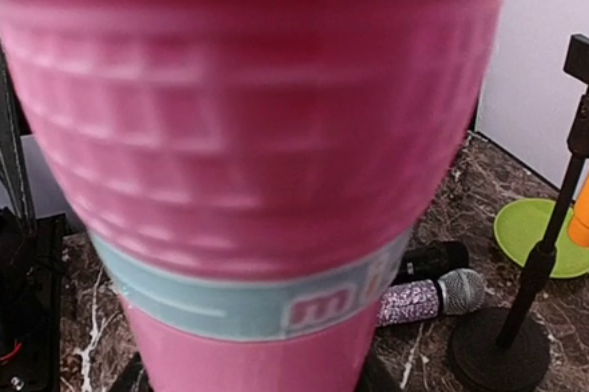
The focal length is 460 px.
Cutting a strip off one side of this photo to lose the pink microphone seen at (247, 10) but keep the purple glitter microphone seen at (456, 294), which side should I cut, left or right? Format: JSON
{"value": "left"}
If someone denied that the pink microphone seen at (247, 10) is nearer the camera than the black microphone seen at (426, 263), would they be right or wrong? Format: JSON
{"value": "wrong"}
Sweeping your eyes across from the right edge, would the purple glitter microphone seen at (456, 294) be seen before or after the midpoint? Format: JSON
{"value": "before"}
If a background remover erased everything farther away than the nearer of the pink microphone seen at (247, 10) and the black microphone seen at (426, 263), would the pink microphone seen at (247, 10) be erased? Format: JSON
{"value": "no"}
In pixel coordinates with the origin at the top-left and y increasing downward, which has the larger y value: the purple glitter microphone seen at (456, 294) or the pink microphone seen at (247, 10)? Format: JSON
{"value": "the purple glitter microphone"}
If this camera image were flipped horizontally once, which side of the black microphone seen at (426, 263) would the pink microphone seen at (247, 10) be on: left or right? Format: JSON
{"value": "right"}
